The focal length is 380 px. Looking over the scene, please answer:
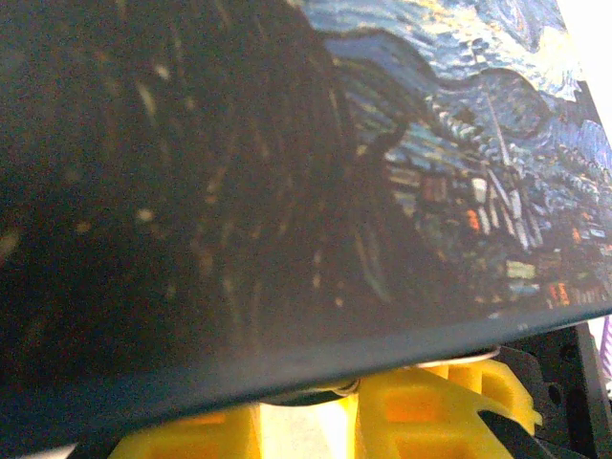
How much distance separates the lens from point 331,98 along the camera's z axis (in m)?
0.064

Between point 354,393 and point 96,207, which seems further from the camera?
point 354,393

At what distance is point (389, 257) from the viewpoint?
0.206ft

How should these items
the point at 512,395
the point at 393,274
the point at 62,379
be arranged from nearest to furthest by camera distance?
the point at 62,379, the point at 393,274, the point at 512,395

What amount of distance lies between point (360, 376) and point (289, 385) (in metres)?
0.014

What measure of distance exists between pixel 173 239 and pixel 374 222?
0.032 meters

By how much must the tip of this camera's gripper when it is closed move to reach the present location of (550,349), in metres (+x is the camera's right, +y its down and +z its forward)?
(0.088, 0.007, 0.039)

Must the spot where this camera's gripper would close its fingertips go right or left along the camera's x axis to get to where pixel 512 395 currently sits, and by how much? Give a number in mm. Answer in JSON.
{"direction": "right", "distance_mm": 62}

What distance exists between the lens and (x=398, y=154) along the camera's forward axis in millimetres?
69

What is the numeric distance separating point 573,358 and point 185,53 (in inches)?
5.90

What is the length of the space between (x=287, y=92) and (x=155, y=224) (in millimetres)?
30

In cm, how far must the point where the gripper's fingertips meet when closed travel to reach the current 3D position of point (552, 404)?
9.3

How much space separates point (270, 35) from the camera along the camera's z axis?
6.1cm

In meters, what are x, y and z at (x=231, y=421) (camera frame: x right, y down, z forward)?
(-0.011, 0.031, 0.061)

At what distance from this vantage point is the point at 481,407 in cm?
6.4

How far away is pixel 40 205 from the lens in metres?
0.043

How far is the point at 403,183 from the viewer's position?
68mm

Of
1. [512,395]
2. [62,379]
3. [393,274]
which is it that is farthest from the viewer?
[512,395]

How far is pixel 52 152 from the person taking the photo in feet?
0.146

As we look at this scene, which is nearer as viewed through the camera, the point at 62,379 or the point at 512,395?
the point at 62,379

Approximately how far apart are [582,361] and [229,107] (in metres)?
0.143

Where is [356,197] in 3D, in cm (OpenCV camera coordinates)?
(0.9, -0.5, 6.2)

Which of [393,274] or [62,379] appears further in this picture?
[393,274]

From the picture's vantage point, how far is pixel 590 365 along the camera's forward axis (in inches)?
5.03

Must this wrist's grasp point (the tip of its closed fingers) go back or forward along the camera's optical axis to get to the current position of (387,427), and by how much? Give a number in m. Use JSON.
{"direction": "back", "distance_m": 0.034}

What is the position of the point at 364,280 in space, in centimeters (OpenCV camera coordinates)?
(1.0, 0.8, 6.0)
